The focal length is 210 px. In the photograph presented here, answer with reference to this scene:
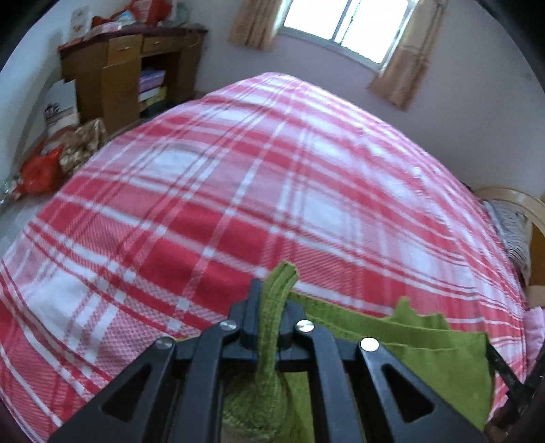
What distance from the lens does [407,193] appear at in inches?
12.60

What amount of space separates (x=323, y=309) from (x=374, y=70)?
1.976m

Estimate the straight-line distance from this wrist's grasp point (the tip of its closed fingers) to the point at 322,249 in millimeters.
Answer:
59

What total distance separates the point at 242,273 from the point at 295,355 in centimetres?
6.8

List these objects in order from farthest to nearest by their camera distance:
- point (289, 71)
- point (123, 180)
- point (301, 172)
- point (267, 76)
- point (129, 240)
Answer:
point (289, 71), point (267, 76), point (301, 172), point (123, 180), point (129, 240)

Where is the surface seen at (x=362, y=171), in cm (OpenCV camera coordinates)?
(15.5, -9.8, 29.7)

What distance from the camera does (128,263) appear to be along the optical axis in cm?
10.5

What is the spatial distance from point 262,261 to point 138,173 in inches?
5.31

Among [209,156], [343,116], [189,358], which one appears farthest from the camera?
[343,116]

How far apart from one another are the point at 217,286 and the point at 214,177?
0.100 metres

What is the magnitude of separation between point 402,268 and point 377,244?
0.137 ft

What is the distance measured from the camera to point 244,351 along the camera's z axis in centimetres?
7.0

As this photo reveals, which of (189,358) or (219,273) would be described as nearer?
(189,358)

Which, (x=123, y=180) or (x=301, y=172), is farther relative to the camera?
(x=301, y=172)

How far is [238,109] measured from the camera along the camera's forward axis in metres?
0.305

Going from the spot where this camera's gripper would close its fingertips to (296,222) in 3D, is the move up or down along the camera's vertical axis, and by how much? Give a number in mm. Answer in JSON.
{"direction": "up", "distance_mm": 43}

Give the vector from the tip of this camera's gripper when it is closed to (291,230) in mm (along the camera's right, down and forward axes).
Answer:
(21, -36, 33)

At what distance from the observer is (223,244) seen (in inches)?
5.36

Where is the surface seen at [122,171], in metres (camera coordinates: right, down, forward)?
(-0.134, -0.057, 0.155)

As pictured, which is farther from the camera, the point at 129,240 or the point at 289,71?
the point at 289,71

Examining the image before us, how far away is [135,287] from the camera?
99mm

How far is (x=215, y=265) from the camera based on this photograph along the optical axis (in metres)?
0.125

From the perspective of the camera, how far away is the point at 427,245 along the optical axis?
0.775 ft

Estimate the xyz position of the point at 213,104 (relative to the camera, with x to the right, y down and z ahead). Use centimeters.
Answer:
(-9.1, -22.2, 30.2)

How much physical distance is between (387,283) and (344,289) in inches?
2.25

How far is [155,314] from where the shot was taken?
9.5cm

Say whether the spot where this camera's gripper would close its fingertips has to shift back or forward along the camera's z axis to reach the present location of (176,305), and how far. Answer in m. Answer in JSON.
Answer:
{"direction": "back", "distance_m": 0.028}
